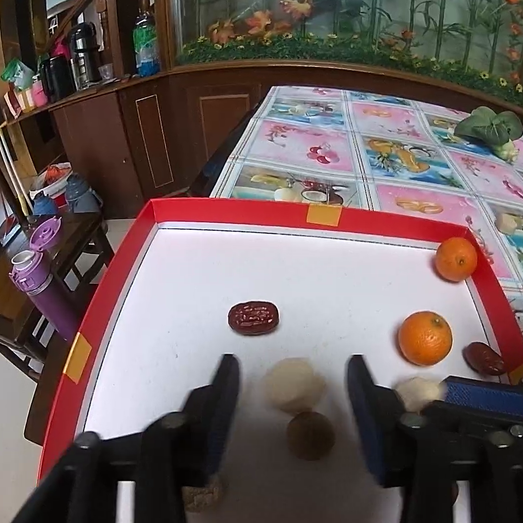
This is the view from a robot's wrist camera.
Question: How much distance lies between the dark red date at (253,317) and the green leafy vegetable at (490,129), point to point?
Answer: 52.5 cm

Question: How much distance lies between the red tray at (247,208) and the pale round fruit at (294,387), point to point?
Answer: 13.4 cm

Question: How much distance lies between the brown round fruit at (311,436) and the worktop at (395,146), point to point?
Answer: 39.9 cm

Question: The dark red date at (253,317) or the red tray at (247,208), farther from camera?
Answer: The red tray

Question: Let me know the length of the dark red date at (253,317).
Answer: 2.8 cm

